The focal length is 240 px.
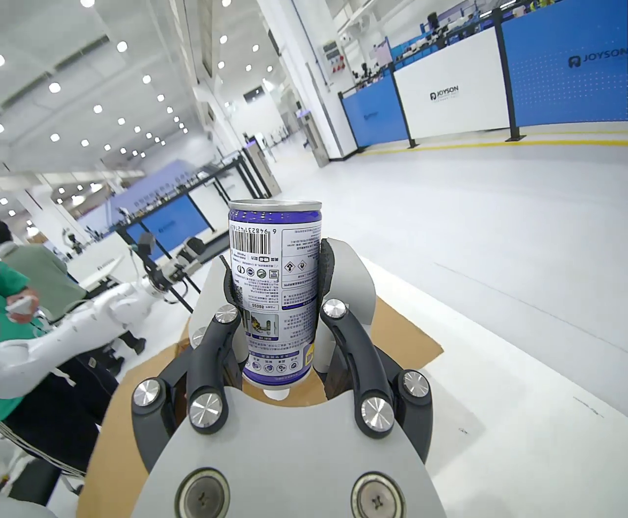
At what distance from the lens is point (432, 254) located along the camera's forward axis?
1494 millimetres

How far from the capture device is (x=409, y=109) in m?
3.070

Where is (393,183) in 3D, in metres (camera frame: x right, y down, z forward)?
(1.128, -0.854, 2.629)

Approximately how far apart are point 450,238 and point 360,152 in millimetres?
3443

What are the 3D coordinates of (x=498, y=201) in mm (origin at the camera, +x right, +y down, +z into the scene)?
(1442, -401, 1547)

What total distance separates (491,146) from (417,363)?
9.659 feet

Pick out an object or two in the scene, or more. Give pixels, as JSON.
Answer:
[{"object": "purple spray can", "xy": [277, 288]}]

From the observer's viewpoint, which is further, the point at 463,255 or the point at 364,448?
the point at 463,255

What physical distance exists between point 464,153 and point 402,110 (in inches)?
51.88

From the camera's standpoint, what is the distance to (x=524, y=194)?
1.479 m

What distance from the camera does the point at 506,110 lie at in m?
2.056

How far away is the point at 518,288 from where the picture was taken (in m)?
1.042

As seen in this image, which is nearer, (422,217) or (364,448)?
(364,448)

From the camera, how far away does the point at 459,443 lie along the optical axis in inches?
11.10

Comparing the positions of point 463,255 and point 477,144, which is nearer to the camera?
point 463,255

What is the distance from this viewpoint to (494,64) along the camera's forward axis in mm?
1914

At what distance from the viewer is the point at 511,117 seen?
2.048 meters

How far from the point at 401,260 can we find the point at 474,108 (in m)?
2.146
